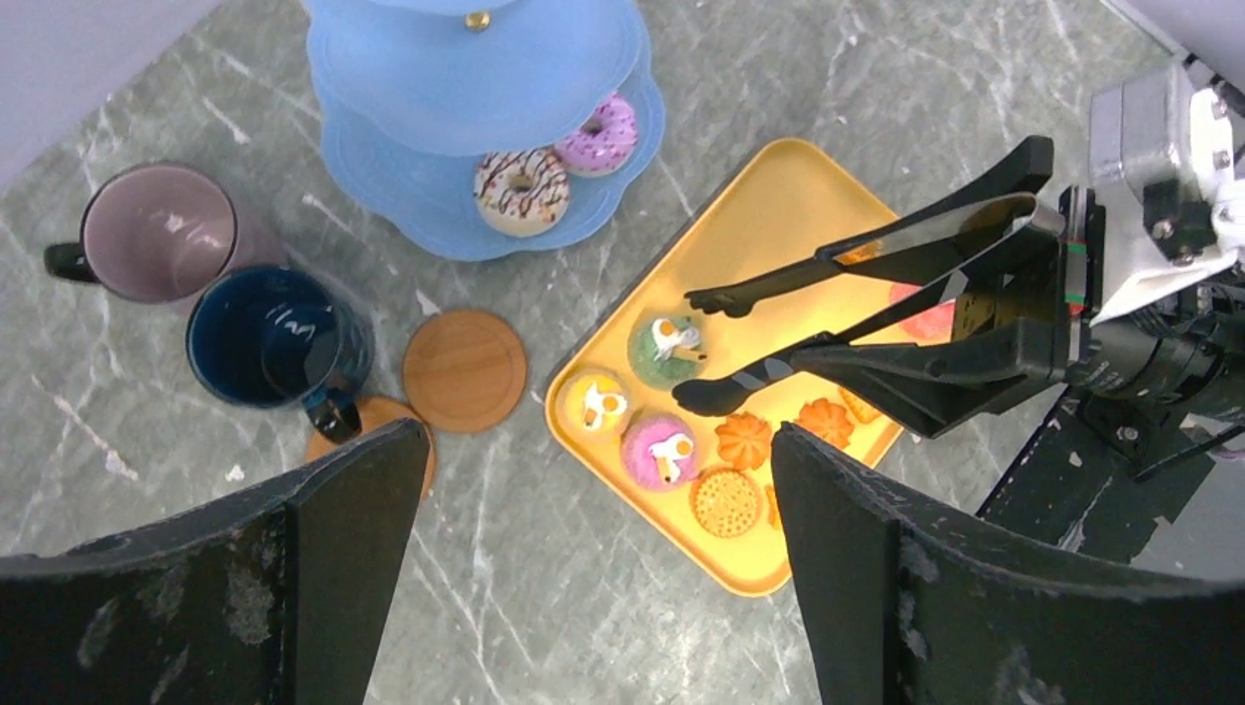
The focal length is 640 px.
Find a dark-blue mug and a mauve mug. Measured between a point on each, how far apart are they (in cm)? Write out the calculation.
Dark-blue mug: at (278, 341), depth ≈ 44.6 cm
Mauve mug: at (171, 234), depth ≈ 42.5 cm
Gap in the image plane ≈ 9.6 cm
Depth gap = 44.6 - 42.5 = 2.1 cm
Total distance = √(gap in the image plane² + depth gap²) = √(9.6² + 2.1²) = 9.8 cm
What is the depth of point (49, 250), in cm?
38.1
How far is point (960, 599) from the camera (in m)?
0.066
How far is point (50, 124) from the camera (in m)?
0.456
